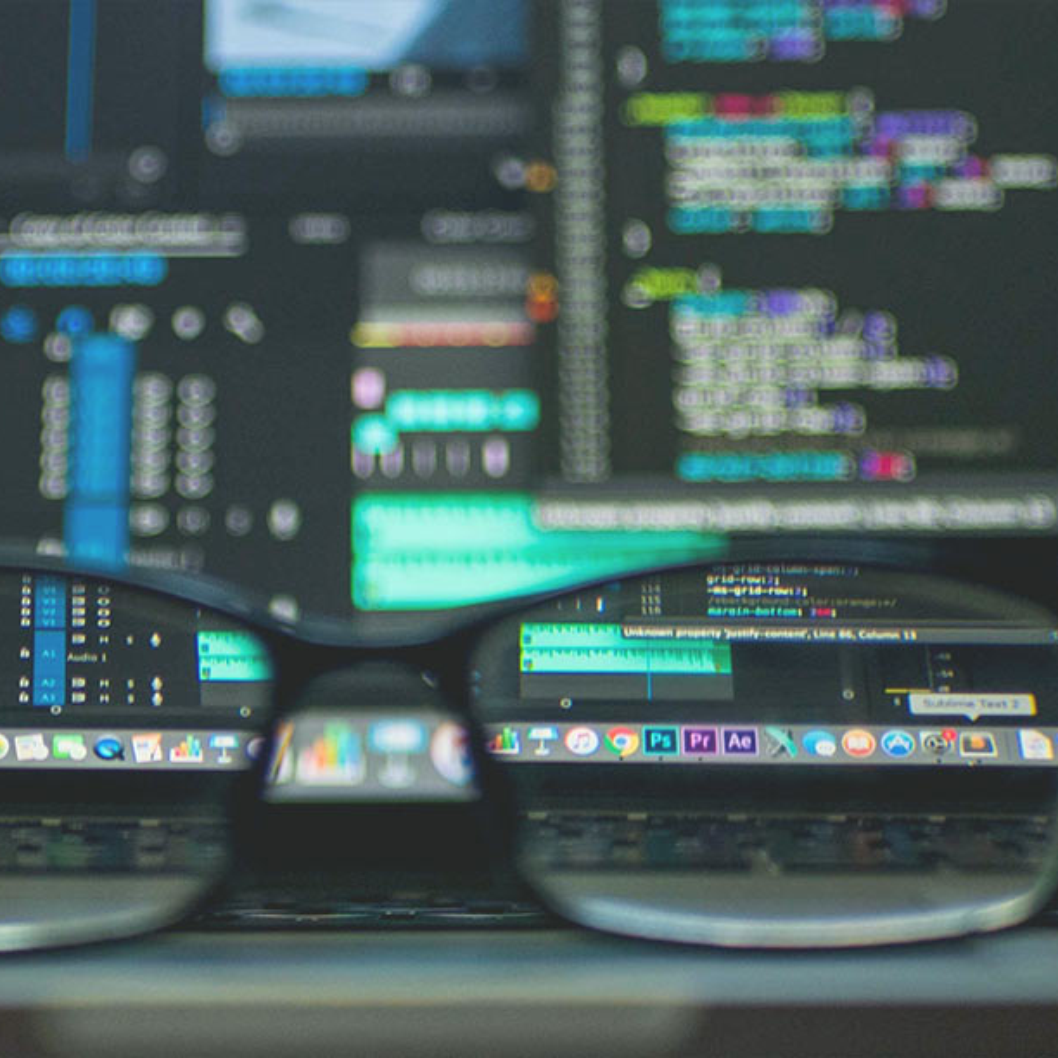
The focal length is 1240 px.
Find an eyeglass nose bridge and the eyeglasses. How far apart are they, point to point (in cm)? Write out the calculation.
Eyeglass nose bridge: at (370, 735), depth ≈ 11.9 cm
Eyeglasses: at (237, 709), depth ≈ 10.9 cm
Gap in the image plane ≈ 1.2 cm
Depth gap = 11.9 - 10.9 = 1.0 cm
Total distance = √(gap in the image plane² + depth gap²) = √(1.2² + 1.0²) = 1.6 cm
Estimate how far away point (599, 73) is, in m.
0.145
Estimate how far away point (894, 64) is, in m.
0.144
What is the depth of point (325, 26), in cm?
14.6
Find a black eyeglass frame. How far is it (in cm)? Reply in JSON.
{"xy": [336, 657], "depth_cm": 10.7}
